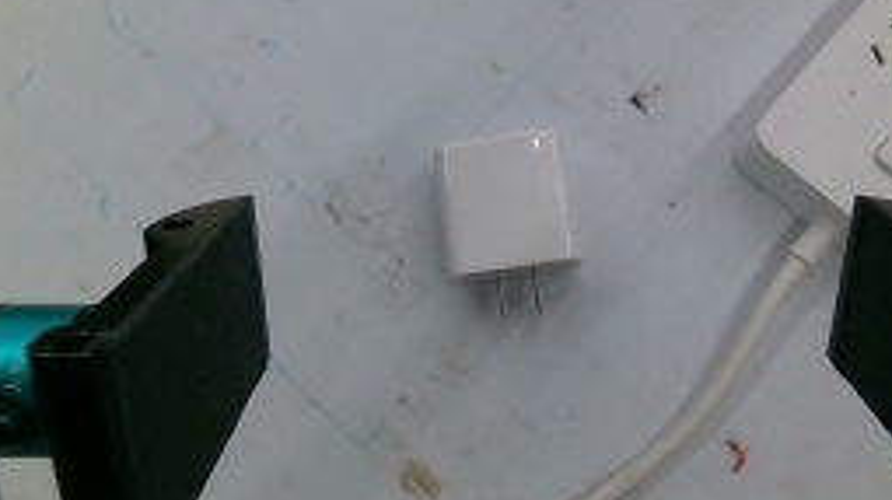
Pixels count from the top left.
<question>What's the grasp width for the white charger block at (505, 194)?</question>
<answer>4.4 centimetres.</answer>
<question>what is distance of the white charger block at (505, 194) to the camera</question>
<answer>26.7 centimetres.</answer>
